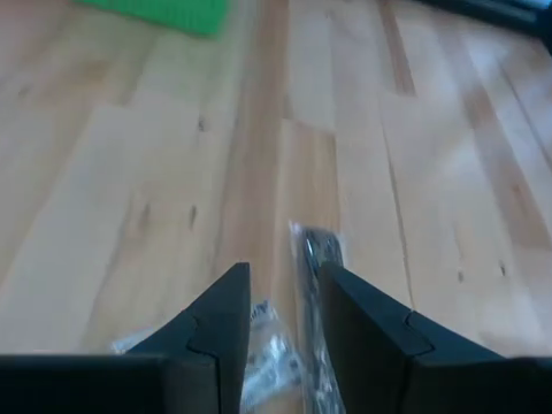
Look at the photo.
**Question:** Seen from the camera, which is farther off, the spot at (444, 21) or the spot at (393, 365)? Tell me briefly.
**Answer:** It would be the spot at (444, 21).

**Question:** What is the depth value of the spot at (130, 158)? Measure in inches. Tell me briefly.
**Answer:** 9.1 inches.

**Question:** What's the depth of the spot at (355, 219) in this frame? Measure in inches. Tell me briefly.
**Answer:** Estimated at 10.0 inches.

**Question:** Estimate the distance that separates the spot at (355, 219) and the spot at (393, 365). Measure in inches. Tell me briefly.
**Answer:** ~7.6 inches

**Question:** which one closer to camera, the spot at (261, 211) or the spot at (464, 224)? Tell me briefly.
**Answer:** It looks like the spot at (261, 211) is nearer.

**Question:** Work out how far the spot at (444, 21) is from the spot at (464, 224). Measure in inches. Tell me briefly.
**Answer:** Roughly 13.2 inches in a straight line.

